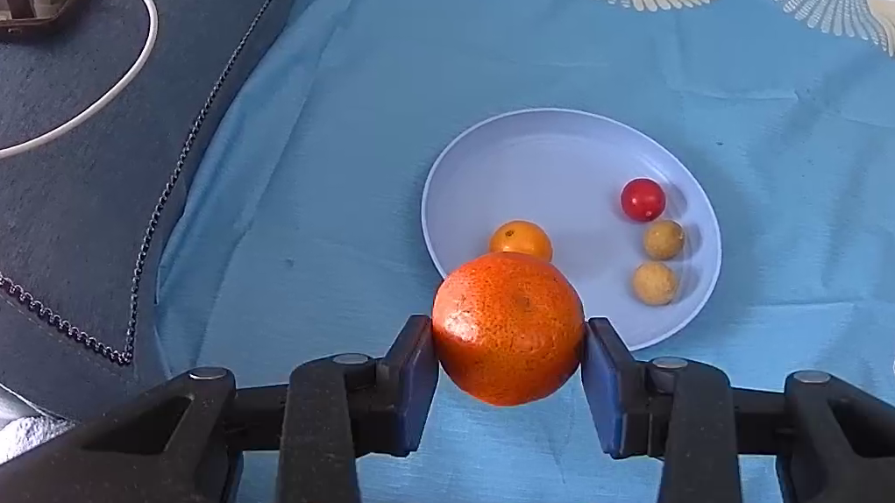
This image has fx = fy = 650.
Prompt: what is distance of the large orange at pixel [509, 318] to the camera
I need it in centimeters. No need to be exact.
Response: 13 cm

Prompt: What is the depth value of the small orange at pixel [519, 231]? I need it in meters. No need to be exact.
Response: 0.38 m

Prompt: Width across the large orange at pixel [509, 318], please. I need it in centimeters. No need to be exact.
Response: 3 cm

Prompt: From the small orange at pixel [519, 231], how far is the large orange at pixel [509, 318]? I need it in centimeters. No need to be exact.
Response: 25 cm

